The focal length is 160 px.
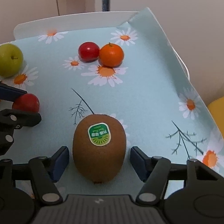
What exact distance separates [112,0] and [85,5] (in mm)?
847

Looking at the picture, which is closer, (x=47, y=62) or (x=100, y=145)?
(x=100, y=145)

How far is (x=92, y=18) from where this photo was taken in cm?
28.5

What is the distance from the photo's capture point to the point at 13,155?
156 mm

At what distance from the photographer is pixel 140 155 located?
118mm

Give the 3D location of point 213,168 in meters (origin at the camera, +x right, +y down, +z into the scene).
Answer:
(0.119, 0.065, 0.156)

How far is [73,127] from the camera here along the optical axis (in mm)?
182

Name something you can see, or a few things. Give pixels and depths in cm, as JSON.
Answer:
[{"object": "brown kiwi", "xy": [99, 146], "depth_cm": 11.8}]

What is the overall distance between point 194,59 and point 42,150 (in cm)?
57.7

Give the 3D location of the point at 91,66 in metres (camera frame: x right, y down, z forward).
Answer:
(-0.031, -0.069, 0.241)

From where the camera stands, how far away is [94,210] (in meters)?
0.050

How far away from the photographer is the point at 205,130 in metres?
0.177

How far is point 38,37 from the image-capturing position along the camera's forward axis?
285 millimetres

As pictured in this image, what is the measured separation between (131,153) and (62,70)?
0.166 m

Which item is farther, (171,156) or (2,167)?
(171,156)

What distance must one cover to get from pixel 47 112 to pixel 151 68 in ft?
0.534

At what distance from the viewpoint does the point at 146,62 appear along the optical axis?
0.249 metres

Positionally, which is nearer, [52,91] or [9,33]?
[52,91]
